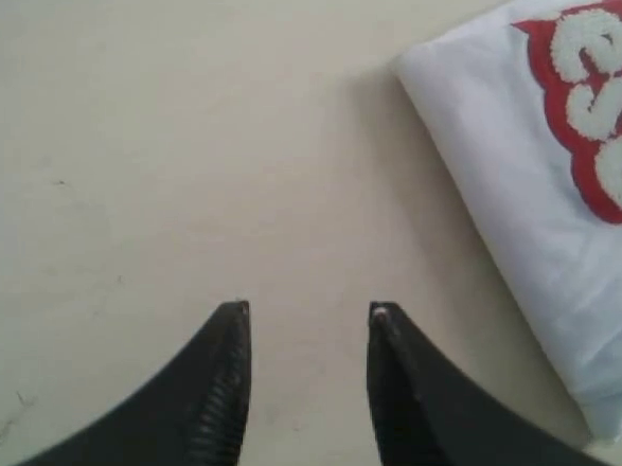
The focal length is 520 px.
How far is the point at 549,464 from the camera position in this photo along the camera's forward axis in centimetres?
6.3

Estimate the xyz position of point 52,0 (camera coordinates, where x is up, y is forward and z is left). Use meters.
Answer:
(0.130, 0.285, 0.144)

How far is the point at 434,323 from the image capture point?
0.282 m

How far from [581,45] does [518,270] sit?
128mm

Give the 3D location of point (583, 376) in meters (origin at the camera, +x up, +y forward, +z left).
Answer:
(-0.071, 0.269, -0.136)

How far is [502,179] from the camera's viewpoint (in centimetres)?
27.6

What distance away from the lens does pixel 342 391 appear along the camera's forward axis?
27.1 centimetres

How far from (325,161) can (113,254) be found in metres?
0.122

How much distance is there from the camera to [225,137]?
0.284m

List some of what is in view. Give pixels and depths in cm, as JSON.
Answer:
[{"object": "red logo", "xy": [594, 107], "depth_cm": 28.4}]

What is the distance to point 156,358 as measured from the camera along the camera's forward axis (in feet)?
0.859

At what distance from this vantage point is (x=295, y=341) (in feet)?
0.889

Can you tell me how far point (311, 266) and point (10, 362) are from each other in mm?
151

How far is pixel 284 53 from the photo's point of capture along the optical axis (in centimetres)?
29.8

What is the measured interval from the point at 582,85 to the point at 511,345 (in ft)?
0.480
